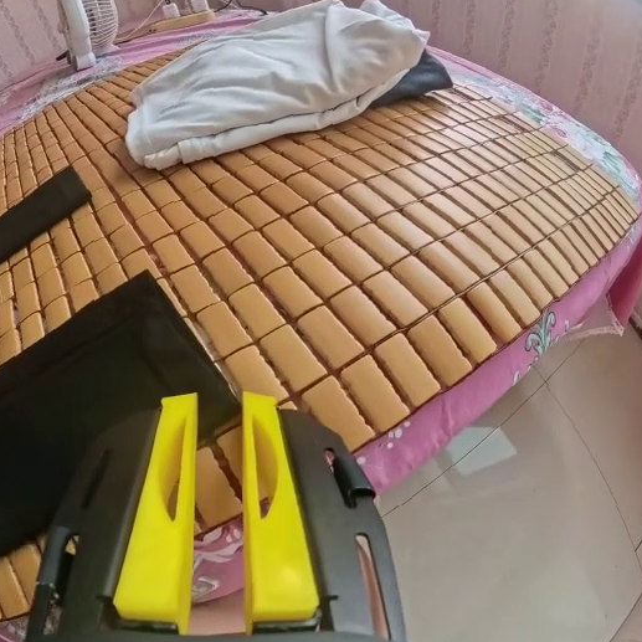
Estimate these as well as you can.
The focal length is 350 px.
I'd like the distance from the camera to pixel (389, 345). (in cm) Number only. 20.1
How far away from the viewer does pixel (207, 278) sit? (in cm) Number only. 22.8
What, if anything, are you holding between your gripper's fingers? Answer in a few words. Nothing at all.
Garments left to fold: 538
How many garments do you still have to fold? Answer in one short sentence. I still have 538 garments to fold.
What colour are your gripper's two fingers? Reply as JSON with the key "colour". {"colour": "yellow"}
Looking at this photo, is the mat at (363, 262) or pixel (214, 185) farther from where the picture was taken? pixel (214, 185)
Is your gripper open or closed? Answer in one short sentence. My gripper is open, with a gap between its fingers.
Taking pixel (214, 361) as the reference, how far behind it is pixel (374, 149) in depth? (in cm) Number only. 13.0
